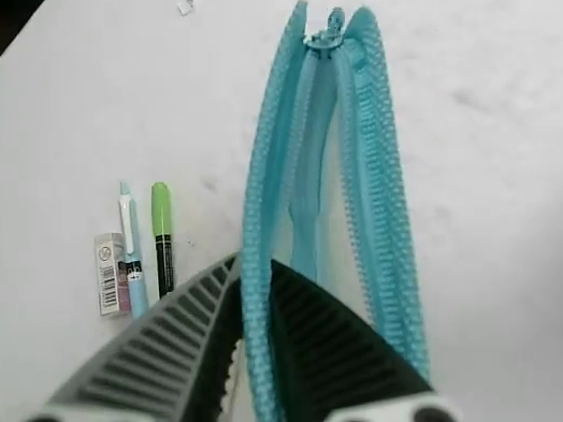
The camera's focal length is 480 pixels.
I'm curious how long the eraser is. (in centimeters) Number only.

5.8

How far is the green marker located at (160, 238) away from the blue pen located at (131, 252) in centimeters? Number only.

2.5

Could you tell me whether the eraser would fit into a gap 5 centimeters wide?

yep

